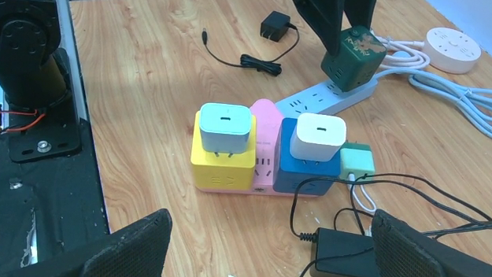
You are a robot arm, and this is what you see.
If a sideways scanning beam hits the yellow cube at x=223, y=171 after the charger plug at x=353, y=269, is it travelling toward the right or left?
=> left
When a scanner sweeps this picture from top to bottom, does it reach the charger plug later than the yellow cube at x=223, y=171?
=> yes
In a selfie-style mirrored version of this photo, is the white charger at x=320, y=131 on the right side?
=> no
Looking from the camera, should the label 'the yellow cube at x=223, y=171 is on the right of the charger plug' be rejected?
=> yes
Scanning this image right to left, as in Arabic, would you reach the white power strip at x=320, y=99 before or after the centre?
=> before
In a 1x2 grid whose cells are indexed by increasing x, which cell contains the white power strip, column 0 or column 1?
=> column 1
